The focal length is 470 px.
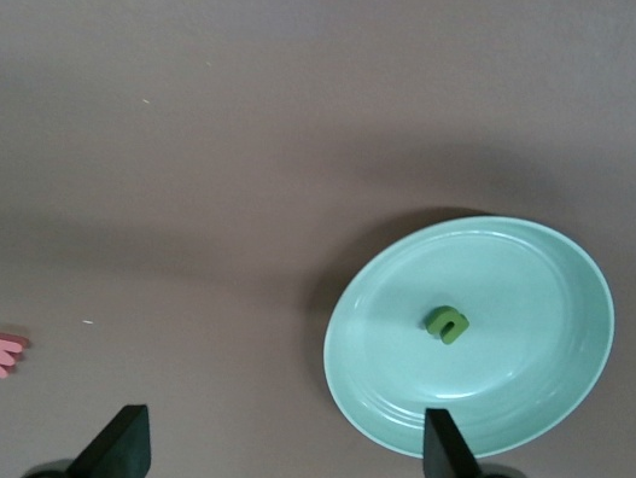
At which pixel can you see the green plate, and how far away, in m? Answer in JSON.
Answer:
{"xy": [536, 373], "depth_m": 0.346}

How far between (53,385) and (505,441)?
34.8cm

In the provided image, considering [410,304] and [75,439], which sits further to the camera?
[75,439]

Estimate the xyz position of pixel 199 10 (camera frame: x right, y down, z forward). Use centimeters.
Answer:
(-6.5, -12.7, 26.0)

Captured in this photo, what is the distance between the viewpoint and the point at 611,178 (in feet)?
0.981

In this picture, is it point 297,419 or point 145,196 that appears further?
point 297,419

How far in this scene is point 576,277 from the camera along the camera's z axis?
307 mm

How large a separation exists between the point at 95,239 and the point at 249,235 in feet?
0.333

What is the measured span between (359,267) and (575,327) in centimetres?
16.0

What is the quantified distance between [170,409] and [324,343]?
134 millimetres

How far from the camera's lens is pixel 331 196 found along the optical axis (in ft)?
0.985

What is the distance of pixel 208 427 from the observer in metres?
0.370

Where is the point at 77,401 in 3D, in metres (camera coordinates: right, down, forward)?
(-0.186, 0.126, 0.359)

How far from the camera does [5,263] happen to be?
314mm

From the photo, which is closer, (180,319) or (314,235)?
(314,235)

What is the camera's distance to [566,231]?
0.312m

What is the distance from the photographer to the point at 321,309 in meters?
0.331

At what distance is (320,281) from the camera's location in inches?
12.72
